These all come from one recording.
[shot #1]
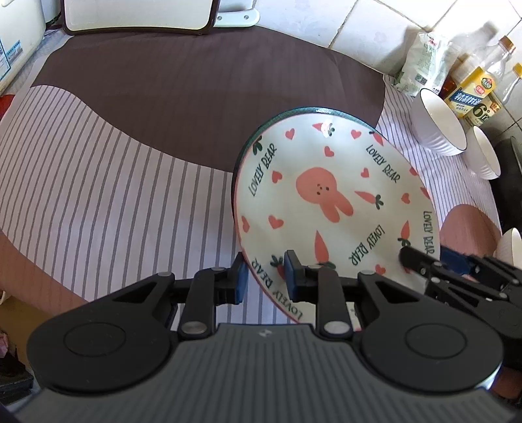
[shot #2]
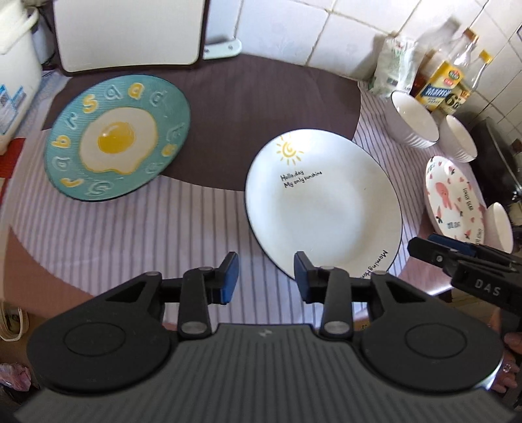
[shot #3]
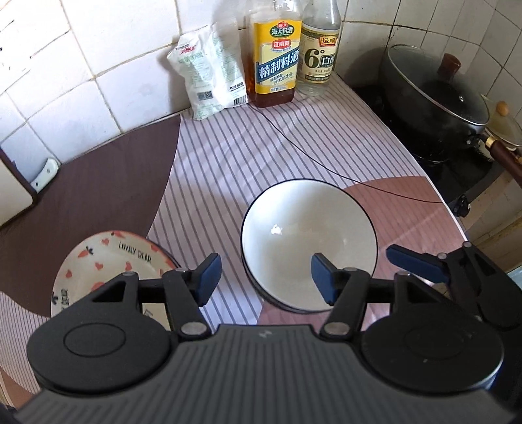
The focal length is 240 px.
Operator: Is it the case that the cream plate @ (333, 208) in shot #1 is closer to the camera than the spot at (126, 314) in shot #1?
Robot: Nope.
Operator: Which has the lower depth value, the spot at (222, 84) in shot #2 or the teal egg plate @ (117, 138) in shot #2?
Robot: The teal egg plate @ (117, 138) in shot #2.
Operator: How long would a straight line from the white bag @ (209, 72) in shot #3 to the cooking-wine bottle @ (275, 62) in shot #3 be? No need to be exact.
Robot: 10 cm.
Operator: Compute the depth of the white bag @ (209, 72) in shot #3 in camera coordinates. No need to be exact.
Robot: 33 cm.
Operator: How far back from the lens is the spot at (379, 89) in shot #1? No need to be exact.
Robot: 36 cm.
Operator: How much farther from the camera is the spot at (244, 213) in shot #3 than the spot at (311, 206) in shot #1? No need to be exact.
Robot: 12 cm.
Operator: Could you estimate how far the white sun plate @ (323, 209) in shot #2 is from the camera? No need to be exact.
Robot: 29 cm.
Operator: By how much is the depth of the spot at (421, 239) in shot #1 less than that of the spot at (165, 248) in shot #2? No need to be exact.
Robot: 5 cm.
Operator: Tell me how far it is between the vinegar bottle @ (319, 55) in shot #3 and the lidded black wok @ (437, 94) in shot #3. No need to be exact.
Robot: 22 cm.
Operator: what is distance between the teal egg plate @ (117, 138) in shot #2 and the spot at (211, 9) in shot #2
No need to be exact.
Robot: 27 cm.
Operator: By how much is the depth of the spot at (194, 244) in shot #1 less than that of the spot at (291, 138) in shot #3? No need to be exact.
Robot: 18 cm.
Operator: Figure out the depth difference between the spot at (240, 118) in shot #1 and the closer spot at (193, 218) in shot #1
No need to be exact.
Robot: 5 cm.
